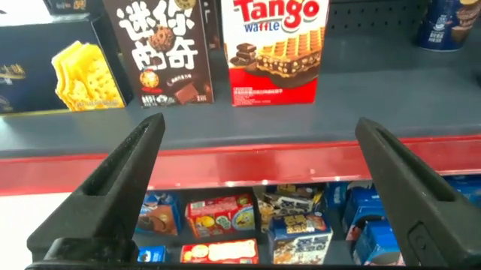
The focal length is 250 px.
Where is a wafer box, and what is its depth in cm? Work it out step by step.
Pixel: (274, 49)
Edge pixels: (225, 53), (322, 53)
Size in the image = 322 - 225 = 97 px
Physical size ≈ 10.0 cm
Depth = focal length · physical size / size in the image = 250 · 10.0 / 97 = 25.8 cm
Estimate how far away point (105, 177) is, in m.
0.086
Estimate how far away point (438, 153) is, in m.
0.246
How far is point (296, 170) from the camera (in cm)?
24.7
